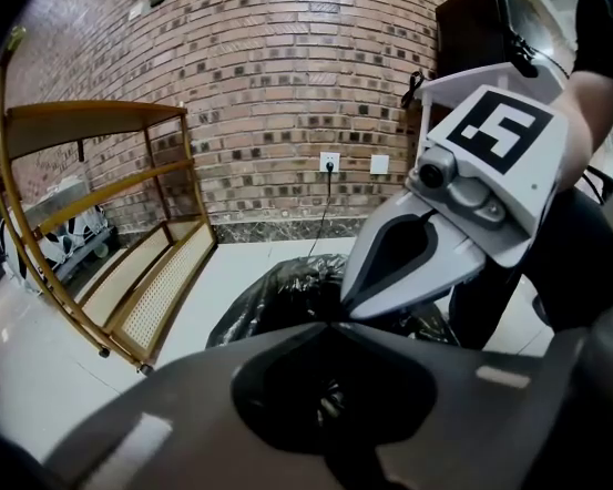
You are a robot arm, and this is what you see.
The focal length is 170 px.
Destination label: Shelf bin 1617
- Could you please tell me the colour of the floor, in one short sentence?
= The floor is white.
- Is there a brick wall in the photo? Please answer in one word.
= Yes
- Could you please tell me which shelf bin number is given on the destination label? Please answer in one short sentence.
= The destination label gives shelf bin 1617.
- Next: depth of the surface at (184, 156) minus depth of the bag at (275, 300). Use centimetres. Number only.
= 44.4
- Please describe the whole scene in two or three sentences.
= A gripper is seen close up in a room with a brick wall and a pale floor, with a second, white gripper bearing a black-and-white square marker beside it. Shiny black plastic lies around the gripper tips, and a wooden-framed rack on wheels stands to the left. Part of a person in dark clothing is visible on the right.
